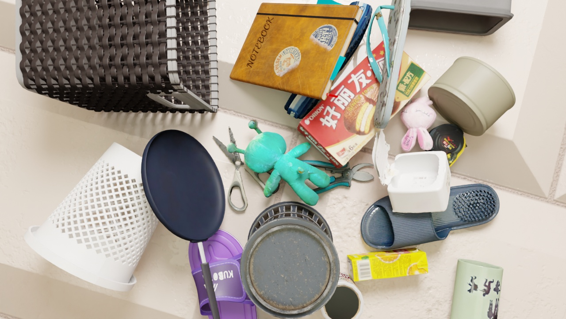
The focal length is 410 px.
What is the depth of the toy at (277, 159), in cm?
74.4
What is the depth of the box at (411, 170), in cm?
70.1
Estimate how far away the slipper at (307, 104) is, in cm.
74.6
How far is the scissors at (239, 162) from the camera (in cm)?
78.4
